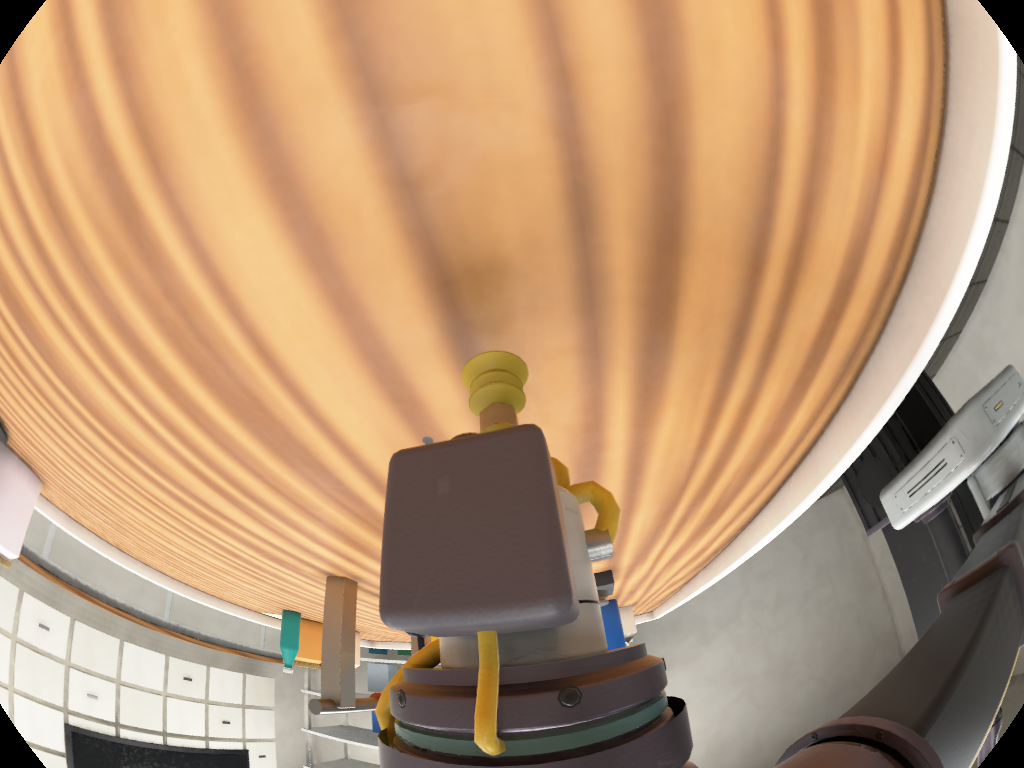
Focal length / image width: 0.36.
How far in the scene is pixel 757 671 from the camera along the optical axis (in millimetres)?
2621

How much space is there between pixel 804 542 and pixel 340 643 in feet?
17.924

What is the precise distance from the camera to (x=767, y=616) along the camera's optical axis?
9.950ft

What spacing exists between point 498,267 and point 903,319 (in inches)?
11.19

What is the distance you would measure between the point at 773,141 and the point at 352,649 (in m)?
0.642

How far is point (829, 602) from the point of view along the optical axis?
2.778m

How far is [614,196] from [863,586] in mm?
5998

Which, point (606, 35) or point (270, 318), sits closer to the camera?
point (606, 35)

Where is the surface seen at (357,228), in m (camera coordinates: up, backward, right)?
(0.055, -0.114, -0.055)

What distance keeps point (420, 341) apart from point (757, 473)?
0.359 meters

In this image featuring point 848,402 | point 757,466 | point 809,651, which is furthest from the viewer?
point 809,651

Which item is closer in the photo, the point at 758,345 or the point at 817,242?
the point at 817,242

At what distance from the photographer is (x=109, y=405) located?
15.3 cm

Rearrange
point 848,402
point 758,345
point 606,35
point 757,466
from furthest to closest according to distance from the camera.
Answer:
point 757,466, point 848,402, point 758,345, point 606,35

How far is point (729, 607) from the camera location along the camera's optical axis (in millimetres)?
3295

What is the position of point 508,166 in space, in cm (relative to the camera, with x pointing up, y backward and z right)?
(7.1, -10.5, -0.1)

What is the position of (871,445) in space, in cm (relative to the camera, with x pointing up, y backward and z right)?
(-12.7, -48.2, 74.3)

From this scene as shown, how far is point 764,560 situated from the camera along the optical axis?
3.514 m

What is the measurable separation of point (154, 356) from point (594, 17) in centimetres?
25.5

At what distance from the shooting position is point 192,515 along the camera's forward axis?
288 millimetres

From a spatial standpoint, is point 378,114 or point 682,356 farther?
point 682,356

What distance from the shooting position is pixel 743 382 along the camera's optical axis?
0.200 m

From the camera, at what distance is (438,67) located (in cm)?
7.8
